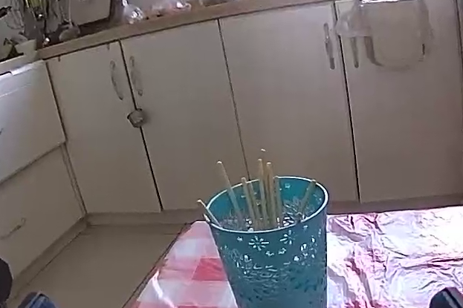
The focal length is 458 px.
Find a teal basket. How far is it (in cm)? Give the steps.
Pixel: (278, 266)
Edges: (221, 261), (325, 261)
Span in pixels = 325 - 221 = 104 px
Actual span ≈ 10.9 cm
Distance from the camera = focal length × actual span / span in pixels = 458 × 10.9 / 104 = 48.0 cm
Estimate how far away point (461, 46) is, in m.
1.23
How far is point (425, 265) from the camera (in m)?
0.57
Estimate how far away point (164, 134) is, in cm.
161.3
